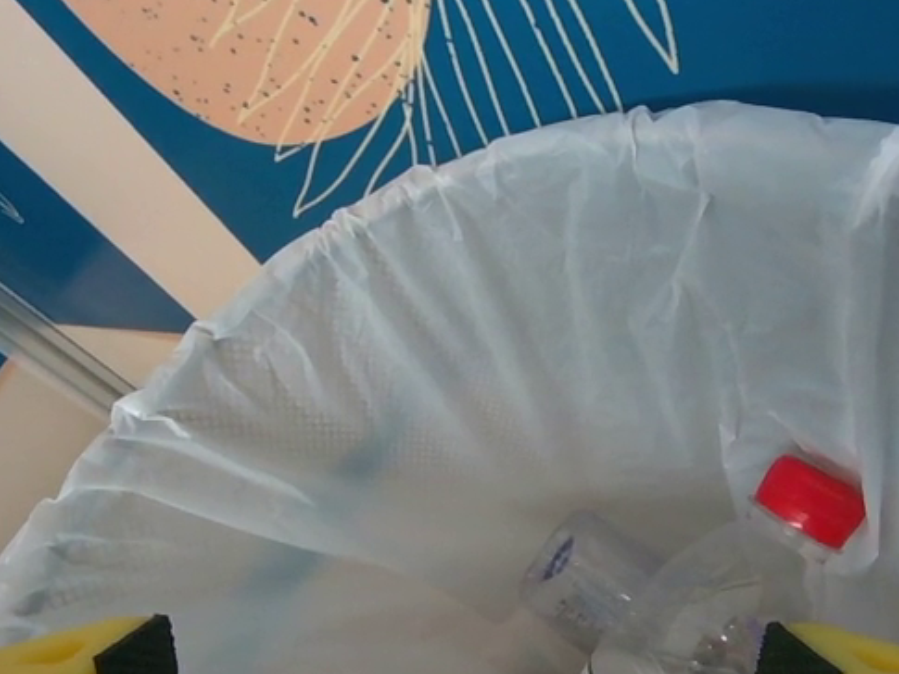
If the photo is cropped starting at the lower edge, would the liner be removed before the red cap at 810,499? -> No.
After a 90-degree counterclockwise rotation of the image, is the liner positioned below or above the red cap at 810,499? -> Below.
Which direction, left or right in the image, do you nudge the red cap at 810,499 to move it nearer the liner? -> Left.
